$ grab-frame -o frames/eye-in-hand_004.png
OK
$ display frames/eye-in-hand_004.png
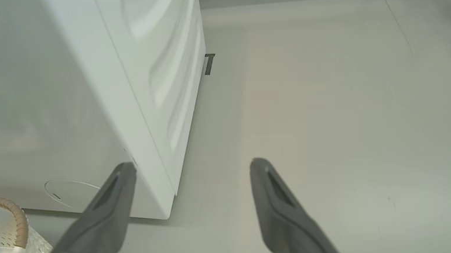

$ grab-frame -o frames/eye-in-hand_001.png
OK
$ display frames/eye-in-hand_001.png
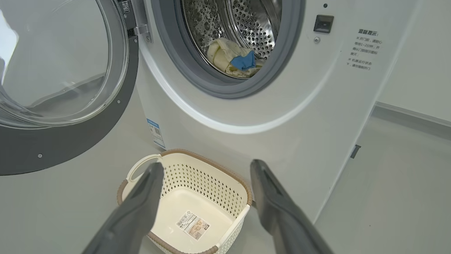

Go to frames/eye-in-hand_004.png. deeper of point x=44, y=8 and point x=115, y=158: Point x=115, y=158
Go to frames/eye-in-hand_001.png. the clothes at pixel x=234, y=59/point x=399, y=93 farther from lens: Point x=399, y=93
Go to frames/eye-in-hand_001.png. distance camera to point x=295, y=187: 46.6cm
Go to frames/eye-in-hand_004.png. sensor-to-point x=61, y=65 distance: 20.3cm
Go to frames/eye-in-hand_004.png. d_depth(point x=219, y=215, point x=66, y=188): 6.9cm
